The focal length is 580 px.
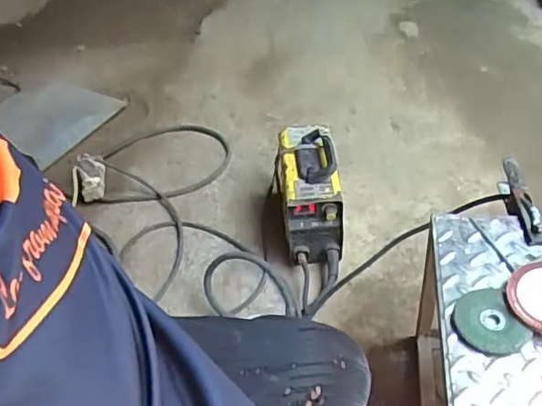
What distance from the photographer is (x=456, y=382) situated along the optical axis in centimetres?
60.1

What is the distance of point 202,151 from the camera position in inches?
52.96

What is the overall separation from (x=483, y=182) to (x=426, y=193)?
0.123 m

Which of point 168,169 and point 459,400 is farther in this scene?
point 168,169

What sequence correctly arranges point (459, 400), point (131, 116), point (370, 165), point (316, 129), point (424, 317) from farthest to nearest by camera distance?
1. point (131, 116)
2. point (370, 165)
3. point (316, 129)
4. point (424, 317)
5. point (459, 400)

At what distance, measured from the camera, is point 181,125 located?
55.20 inches

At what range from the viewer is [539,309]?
0.634 metres

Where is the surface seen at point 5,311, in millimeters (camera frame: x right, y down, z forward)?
(-73, 30, 165)

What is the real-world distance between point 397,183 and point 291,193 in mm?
361

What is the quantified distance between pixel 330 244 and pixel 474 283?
0.386 m

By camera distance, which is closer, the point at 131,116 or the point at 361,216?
the point at 361,216

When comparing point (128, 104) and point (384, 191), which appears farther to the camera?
point (128, 104)

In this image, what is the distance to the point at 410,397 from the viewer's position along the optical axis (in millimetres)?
897

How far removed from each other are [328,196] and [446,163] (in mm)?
462

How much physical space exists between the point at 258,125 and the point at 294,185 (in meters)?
0.458

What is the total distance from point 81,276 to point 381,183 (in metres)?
1.085

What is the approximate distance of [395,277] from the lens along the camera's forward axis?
1062 millimetres

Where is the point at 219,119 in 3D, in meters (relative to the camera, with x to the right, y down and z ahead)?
(-0.126, -0.207, 1.432)

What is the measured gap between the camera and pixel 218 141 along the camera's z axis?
1.349m

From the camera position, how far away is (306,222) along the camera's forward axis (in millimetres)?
1034

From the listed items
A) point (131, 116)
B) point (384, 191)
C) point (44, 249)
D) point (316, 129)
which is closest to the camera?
point (44, 249)

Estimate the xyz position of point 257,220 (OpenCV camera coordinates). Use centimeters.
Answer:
(-2.6, 3.6, 120.1)

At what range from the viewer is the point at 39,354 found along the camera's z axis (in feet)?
0.581
